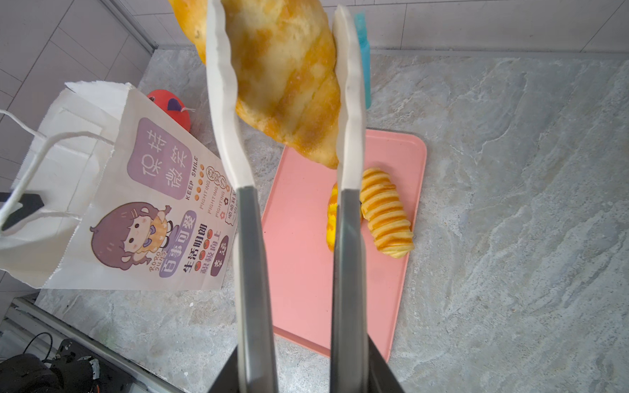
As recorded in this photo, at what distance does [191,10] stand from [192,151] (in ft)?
0.888

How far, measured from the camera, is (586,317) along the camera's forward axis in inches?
13.14

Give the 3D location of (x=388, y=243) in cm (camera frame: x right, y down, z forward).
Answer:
(10.9, 6.8, 36.4)

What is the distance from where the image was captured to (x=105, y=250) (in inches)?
9.42

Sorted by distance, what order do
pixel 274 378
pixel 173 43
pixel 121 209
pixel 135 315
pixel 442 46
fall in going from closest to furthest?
pixel 274 378, pixel 121 209, pixel 135 315, pixel 442 46, pixel 173 43

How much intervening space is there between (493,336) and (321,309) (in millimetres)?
251

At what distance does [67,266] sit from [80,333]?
17.73 inches

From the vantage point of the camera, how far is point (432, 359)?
0.350 meters

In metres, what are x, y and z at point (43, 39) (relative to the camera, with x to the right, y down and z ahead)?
(-0.619, -0.337, 0.542)

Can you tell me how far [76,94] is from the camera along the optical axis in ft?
0.970

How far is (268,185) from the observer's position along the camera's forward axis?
0.498 m

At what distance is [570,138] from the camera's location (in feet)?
1.342

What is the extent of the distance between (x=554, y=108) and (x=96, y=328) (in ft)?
3.136

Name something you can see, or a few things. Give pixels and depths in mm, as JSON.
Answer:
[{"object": "golden fake bread", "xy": [286, 71], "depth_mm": 108}, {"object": "striped roll", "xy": [386, 211], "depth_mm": 379}]

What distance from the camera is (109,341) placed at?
46.5 centimetres

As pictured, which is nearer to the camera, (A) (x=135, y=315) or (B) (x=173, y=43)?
(A) (x=135, y=315)

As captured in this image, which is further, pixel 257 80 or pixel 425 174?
pixel 425 174

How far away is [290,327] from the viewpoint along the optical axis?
0.400 metres
